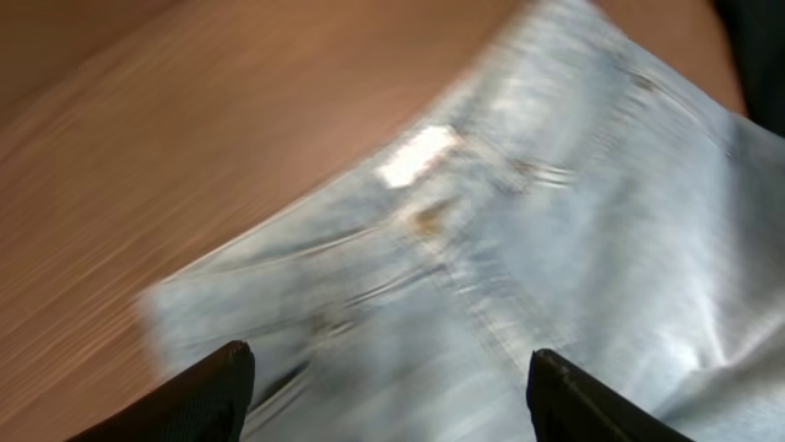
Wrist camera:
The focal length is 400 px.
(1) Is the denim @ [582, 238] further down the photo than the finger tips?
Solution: no
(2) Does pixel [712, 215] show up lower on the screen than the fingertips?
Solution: no
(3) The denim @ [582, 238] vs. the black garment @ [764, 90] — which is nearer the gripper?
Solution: denim
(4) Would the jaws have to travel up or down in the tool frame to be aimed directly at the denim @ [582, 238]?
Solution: down
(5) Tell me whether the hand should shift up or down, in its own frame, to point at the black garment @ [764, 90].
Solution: up
